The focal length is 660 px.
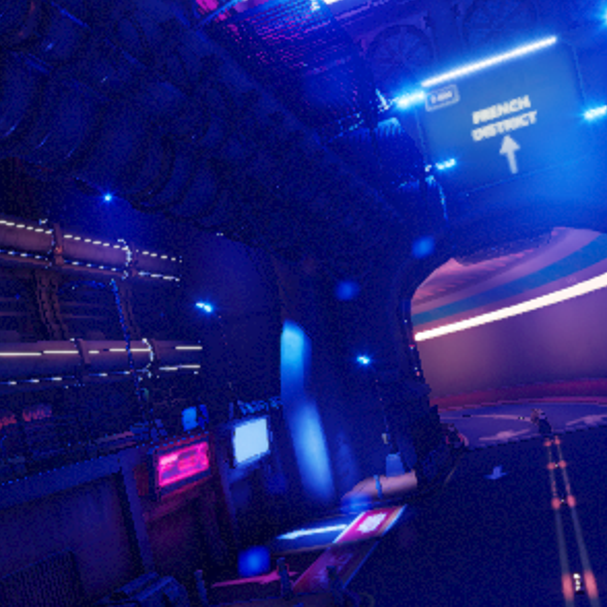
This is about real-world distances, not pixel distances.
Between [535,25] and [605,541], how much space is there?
2784 centimetres

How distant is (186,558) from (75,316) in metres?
12.0

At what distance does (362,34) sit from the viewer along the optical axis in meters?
37.6

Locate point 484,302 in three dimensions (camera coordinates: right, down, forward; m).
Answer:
(17.05, 0.19, 60.96)

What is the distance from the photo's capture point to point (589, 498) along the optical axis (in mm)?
19871

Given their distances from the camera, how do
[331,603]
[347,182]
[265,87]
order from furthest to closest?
[347,182] → [265,87] → [331,603]

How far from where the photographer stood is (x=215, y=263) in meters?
35.5

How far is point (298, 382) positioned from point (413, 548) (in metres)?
10.9

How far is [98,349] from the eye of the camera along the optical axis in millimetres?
27286

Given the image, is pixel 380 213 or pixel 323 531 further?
pixel 380 213

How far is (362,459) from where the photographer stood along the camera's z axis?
3350 cm

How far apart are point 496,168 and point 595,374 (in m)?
23.7

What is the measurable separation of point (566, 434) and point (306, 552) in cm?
1827

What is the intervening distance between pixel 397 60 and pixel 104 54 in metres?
27.3

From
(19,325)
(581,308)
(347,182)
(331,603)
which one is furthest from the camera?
(581,308)

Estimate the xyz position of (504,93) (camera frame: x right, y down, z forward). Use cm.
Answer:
(963, -967, 3196)

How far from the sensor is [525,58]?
104ft

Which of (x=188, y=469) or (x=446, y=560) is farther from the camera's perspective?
(x=188, y=469)

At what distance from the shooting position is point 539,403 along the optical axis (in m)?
52.0

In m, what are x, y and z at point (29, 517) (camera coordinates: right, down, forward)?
(-6.20, 4.96, 15.10)

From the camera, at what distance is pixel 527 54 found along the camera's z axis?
104ft

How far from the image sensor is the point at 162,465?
19.5m

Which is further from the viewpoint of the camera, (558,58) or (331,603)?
(558,58)
